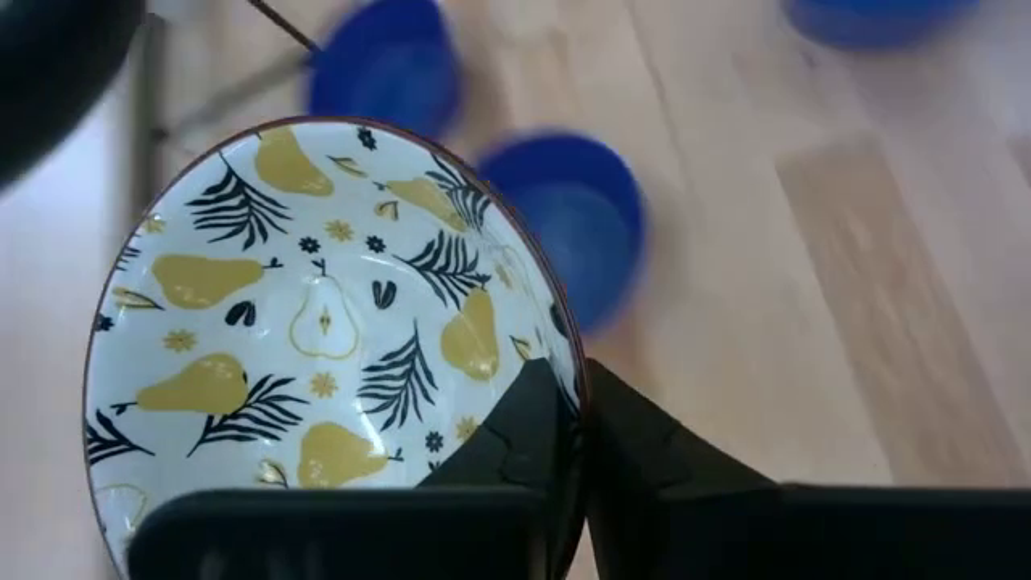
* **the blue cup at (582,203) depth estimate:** 0.305 meters
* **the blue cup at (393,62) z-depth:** 0.389 meters
